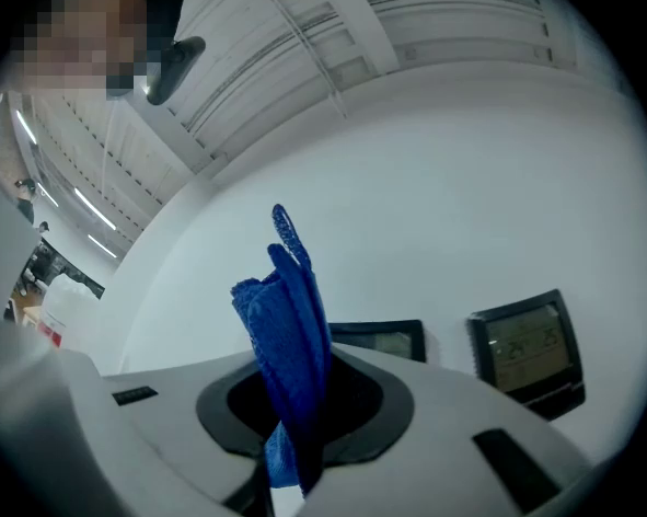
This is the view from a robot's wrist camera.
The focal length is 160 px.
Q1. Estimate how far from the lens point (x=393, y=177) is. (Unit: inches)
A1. 9.4 inches

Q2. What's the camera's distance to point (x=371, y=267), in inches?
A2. 6.5 inches

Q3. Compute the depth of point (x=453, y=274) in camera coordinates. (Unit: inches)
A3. 4.7 inches

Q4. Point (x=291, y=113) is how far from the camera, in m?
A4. 1.190 meters

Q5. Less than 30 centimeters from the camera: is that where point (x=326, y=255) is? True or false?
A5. True

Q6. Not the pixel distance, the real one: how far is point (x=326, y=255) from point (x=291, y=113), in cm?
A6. 164.8 centimeters

